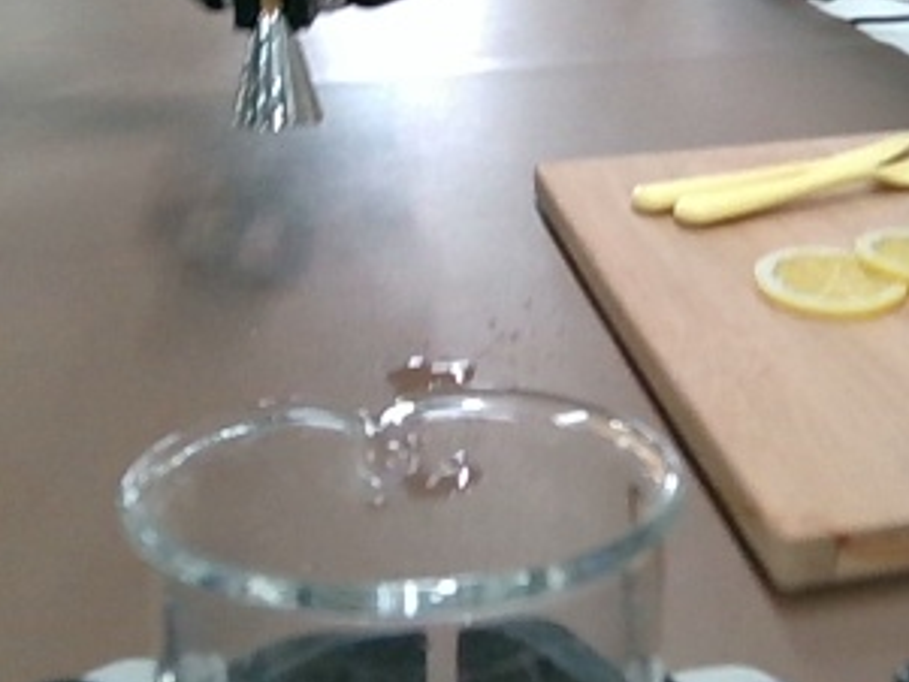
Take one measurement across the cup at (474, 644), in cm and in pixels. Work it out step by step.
Actual span ≈ 4.7 cm
Opposite edges: (164, 644), (656, 644)
Apparent span = 656 - 164 = 492 px
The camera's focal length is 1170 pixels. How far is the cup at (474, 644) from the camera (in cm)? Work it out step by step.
Distance = focal length * actual span / apparent span = 1170 * 4.7 / 492 = 11.2 cm
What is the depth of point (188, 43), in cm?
102.6
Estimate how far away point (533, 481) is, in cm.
13.9
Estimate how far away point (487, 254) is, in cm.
53.6
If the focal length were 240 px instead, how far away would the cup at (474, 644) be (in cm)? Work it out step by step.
Distance = focal length * actual span / apparent span = 240 * 4.7 / 492 = 2.3 cm
